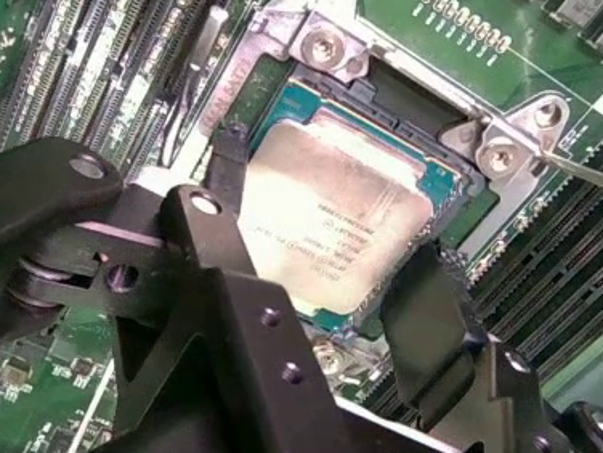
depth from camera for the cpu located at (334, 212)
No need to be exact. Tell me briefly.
Its depth is about 6 inches.
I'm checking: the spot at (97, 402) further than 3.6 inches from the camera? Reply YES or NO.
YES.
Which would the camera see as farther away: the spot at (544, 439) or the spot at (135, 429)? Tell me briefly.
It would be the spot at (544, 439).
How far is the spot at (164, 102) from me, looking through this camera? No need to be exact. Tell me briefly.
Estimated at 6 inches.
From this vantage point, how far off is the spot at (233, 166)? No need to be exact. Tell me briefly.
I'd estimate 5 inches.
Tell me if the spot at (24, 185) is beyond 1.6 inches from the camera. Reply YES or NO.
YES.
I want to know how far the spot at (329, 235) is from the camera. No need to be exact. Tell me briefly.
I'd estimate 6 inches.
